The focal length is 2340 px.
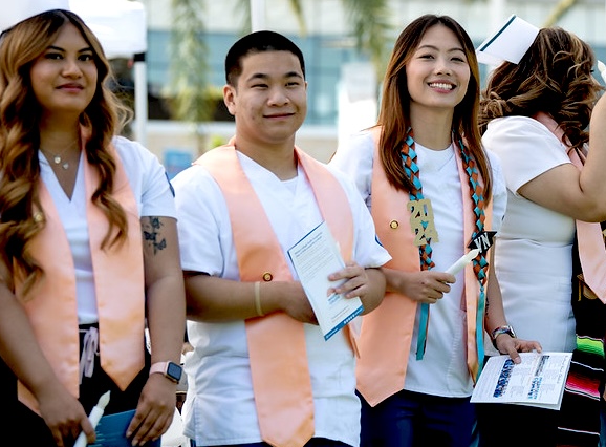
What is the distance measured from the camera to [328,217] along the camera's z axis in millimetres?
6543

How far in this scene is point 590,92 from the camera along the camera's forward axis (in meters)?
8.02

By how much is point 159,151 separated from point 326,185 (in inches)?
2325

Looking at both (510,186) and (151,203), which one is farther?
(510,186)

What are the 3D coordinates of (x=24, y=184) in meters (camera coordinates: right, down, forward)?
(-0.65, -0.09, 5.47)

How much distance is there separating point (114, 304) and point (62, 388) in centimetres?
29

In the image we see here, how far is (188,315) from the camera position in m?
6.32

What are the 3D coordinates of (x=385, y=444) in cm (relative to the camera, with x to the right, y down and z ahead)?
(25, 67, 709)

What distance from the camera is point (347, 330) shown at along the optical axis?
653 cm

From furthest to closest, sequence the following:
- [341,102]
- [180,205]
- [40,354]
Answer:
[341,102] → [180,205] → [40,354]

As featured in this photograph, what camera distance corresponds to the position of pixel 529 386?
690cm

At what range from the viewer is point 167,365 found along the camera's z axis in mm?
5689

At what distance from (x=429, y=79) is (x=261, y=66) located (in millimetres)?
999

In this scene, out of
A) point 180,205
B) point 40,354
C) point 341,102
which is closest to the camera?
point 40,354

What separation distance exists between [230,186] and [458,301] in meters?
1.25

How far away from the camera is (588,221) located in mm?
7709

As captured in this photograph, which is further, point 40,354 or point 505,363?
point 505,363

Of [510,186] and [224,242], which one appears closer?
[224,242]

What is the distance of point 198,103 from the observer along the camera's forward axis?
45.4 m

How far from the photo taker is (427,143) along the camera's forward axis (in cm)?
751

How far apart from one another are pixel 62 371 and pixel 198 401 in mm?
859

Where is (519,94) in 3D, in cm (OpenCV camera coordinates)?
(74, -44, 800)

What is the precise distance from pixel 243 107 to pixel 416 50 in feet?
3.65
